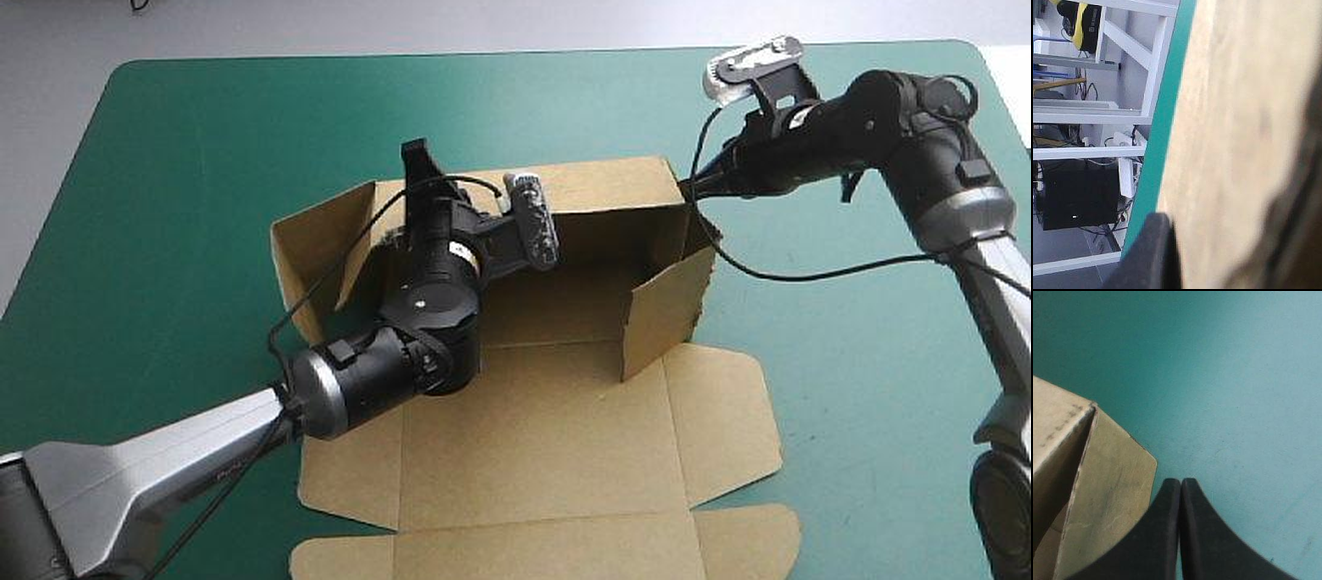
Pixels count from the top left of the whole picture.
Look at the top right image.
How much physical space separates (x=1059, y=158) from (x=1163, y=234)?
7.897ft

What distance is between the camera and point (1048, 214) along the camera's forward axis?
2.809 metres

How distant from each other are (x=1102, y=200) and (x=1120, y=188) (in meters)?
0.147

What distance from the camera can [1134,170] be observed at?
9.075ft

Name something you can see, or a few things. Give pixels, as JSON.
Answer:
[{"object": "board", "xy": [1263, 120]}]

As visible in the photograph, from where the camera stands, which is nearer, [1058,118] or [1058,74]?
[1058,118]

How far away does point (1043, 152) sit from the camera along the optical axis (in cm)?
234.7

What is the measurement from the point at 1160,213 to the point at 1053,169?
2736 mm

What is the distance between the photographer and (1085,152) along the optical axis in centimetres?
250.5

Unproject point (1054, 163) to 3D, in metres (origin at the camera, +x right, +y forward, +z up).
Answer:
(-0.801, 2.738, -0.127)

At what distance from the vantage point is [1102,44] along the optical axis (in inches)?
147.05

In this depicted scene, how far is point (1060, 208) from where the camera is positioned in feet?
9.296

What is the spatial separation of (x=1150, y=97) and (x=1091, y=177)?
691mm

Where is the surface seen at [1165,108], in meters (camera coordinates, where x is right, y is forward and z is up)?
(-0.017, 0.586, 0.050)

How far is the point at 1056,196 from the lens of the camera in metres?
2.794

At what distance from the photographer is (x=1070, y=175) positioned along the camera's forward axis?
279.0cm

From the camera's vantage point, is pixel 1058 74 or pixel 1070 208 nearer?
pixel 1070 208
